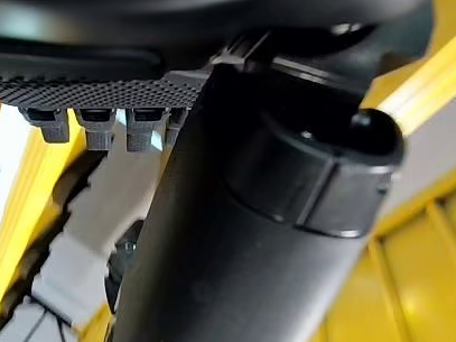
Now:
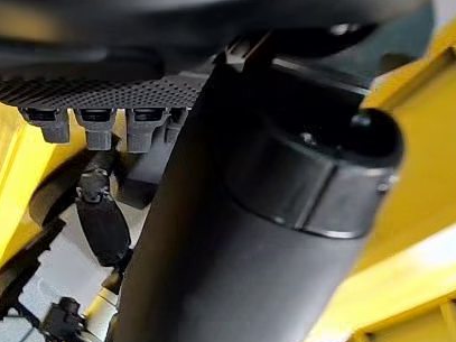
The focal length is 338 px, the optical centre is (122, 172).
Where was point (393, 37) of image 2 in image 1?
on the gripper
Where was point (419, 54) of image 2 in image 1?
on the gripper
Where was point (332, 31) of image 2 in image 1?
on the gripper
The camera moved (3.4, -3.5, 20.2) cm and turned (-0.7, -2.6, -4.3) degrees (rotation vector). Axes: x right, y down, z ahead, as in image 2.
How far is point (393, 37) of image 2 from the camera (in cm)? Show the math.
In image 1: it moves with the camera, so can't triangulate
Estimated depth ≈ 4.8 cm
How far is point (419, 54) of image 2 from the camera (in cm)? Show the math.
In image 1: it moves with the camera, so can't triangulate
Estimated depth ≈ 4.9 cm
